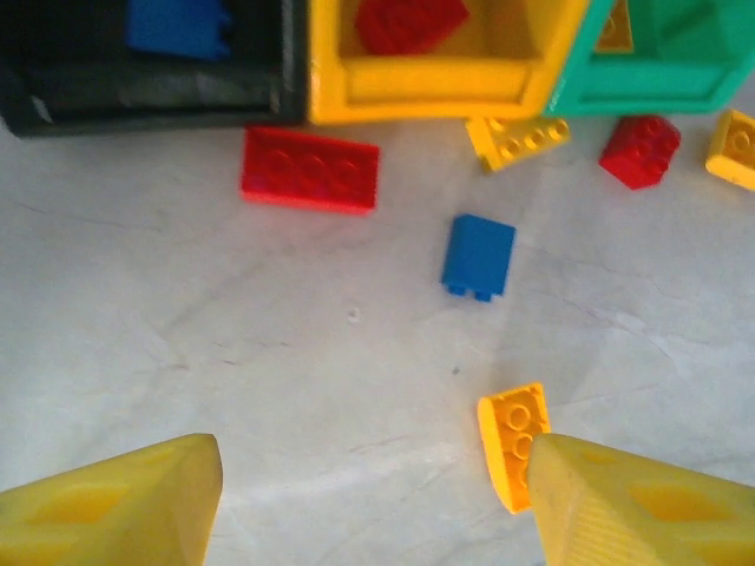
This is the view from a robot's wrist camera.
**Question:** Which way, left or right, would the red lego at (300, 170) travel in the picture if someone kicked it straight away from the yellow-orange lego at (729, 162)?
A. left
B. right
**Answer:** A. left

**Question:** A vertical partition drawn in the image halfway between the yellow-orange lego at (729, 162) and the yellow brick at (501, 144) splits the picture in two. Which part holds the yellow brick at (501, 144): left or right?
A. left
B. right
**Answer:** A. left

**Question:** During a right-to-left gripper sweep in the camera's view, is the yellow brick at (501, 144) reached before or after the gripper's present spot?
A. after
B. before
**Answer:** B. before

